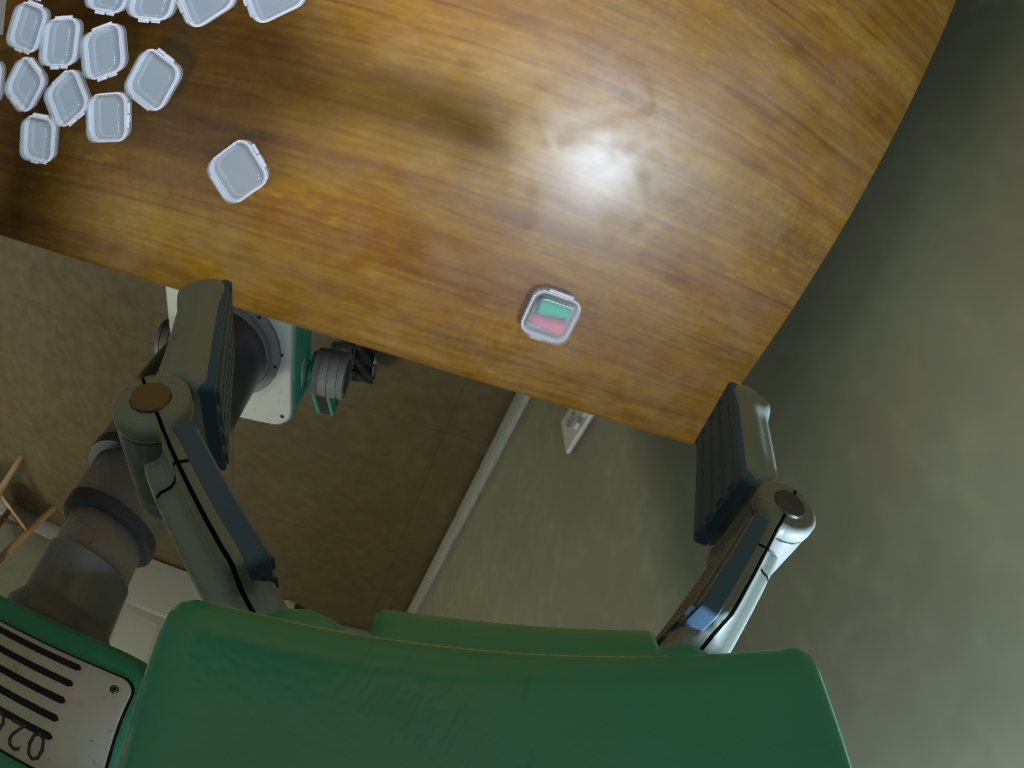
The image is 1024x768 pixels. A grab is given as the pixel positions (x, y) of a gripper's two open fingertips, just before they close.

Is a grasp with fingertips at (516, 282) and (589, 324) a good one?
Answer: Yes

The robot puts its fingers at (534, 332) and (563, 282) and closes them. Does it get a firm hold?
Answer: Yes

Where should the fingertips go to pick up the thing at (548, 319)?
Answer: [[520, 296], [579, 321]]

